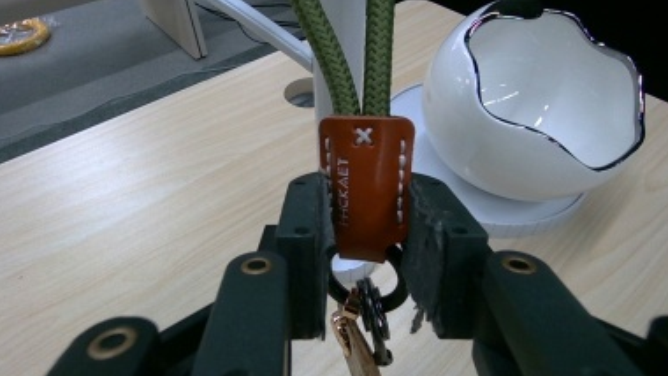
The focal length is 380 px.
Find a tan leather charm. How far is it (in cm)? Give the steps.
Position in the image: (366, 143)
Opposite edges: (366, 116), (366, 259)
Size in pixels = 259 − 116 = 143 px
Real size ≈ 3.5 cm
Depth = focal length × real size ÷ size in pixels = 380 × 3.5 ÷ 143 = 9.3 cm
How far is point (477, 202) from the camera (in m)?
0.27
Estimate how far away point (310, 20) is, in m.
0.09
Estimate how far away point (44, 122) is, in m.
1.62
